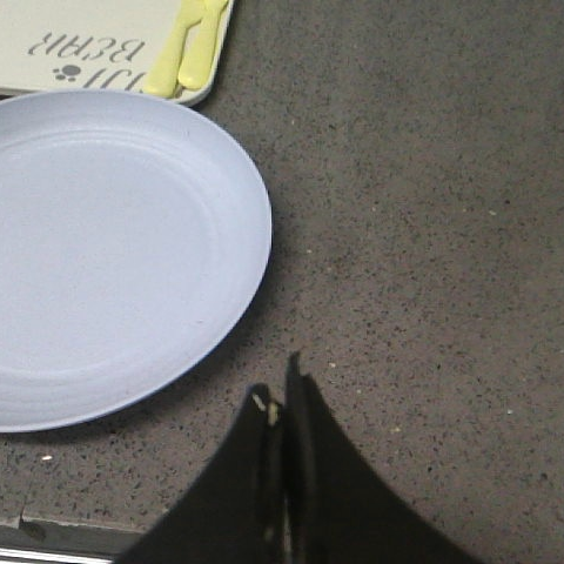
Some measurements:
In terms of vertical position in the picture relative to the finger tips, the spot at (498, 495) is further down.
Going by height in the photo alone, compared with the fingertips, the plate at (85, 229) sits higher.
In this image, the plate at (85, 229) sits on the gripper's left.
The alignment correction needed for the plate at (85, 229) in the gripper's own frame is 12 cm left and 3 cm down.
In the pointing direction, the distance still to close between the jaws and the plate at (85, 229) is 23 cm.
